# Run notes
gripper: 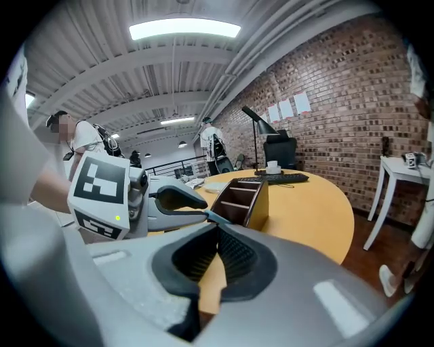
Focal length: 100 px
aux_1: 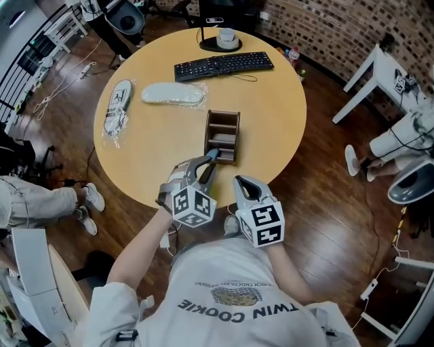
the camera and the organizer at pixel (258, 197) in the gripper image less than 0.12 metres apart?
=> no
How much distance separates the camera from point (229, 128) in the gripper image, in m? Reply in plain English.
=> It's about 3.16 metres away.
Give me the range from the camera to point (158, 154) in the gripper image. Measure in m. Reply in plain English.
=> Estimated at 4.79 metres.
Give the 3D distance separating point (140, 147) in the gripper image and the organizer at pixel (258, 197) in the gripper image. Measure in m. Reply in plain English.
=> I'd say 6.09 metres.
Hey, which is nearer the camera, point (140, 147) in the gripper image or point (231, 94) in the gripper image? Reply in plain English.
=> Point (231, 94) in the gripper image.
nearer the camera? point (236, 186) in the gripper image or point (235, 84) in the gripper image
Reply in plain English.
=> Point (236, 186) in the gripper image is closer to the camera.
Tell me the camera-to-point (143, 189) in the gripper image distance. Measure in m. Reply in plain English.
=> I'd estimate 0.13 metres.
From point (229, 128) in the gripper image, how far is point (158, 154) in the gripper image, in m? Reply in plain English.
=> Looks like 3.84 metres.
